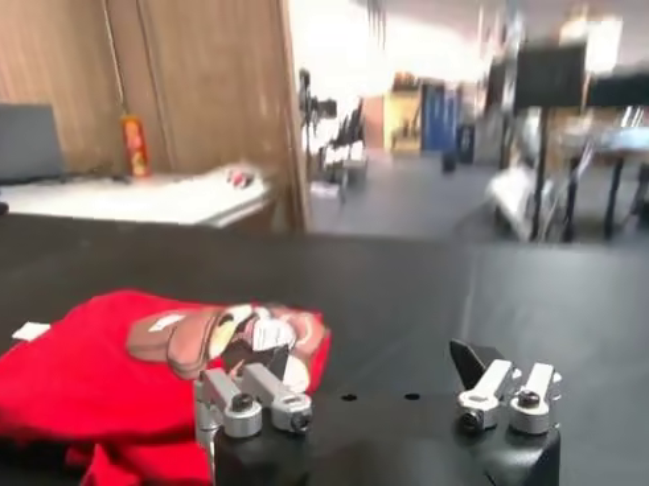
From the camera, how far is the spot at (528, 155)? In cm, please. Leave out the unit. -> 360.6
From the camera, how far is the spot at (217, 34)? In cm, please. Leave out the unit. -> 156.0
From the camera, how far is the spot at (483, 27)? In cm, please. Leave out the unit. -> 594.2
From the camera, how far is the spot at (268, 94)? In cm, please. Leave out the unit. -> 159.5
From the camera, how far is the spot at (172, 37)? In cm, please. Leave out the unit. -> 158.5
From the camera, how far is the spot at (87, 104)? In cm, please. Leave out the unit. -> 192.9
